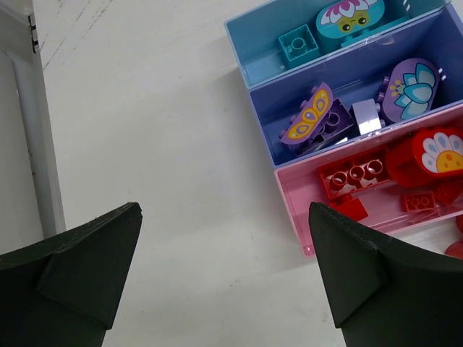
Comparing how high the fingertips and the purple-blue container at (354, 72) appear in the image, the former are lower.
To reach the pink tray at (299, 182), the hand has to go right.
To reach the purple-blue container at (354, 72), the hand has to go right.
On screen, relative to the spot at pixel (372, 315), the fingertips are higher.
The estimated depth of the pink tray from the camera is 0.289 metres.
